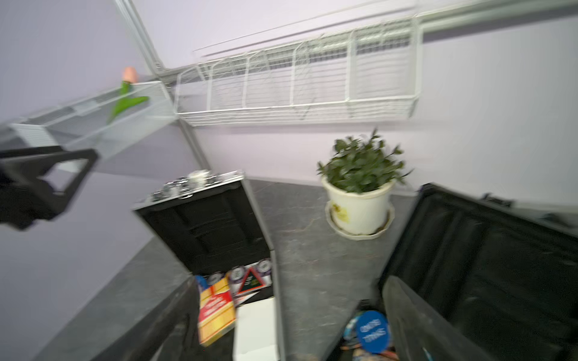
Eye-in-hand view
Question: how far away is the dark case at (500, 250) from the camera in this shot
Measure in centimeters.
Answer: 30.3 centimeters

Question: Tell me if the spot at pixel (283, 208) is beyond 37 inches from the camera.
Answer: no

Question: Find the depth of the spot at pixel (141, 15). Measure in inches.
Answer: 23.4 inches

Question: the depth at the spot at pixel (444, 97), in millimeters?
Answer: 433 millimeters

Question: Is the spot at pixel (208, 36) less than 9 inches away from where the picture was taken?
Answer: no

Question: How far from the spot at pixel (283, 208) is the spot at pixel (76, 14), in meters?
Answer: 0.710 meters

